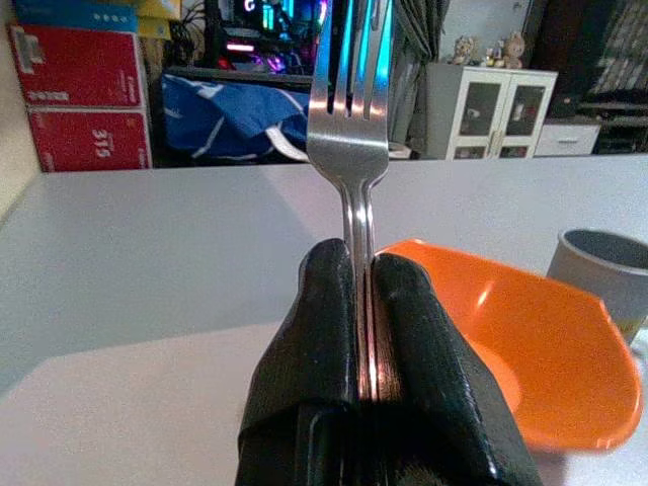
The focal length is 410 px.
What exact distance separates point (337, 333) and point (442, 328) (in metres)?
0.017

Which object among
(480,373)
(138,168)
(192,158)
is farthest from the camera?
(192,158)

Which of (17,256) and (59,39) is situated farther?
(59,39)

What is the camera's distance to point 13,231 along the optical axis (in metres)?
0.444

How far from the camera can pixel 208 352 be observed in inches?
11.71

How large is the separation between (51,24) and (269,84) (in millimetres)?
499

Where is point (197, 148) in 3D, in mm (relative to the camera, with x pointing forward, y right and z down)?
(799, -254, -181)

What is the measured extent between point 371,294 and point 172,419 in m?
0.210

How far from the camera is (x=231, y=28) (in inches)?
44.69

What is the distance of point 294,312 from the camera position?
0.075 meters

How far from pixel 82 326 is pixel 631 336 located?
0.427m

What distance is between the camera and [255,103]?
2.639ft

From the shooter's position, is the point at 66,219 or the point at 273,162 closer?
the point at 66,219

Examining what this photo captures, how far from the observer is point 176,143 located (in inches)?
31.22

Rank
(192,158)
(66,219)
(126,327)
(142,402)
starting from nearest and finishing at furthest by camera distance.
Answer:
1. (142,402)
2. (126,327)
3. (66,219)
4. (192,158)

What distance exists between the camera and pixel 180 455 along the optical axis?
224 millimetres

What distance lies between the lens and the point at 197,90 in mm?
763

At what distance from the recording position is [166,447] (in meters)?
0.228

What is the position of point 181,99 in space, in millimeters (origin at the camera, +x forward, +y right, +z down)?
(766, -274, -265)

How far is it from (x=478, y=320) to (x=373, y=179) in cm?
24.4

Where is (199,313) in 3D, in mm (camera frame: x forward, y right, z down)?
(339, -106, 60)

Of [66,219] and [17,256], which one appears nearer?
[17,256]

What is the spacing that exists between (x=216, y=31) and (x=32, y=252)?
92.6cm
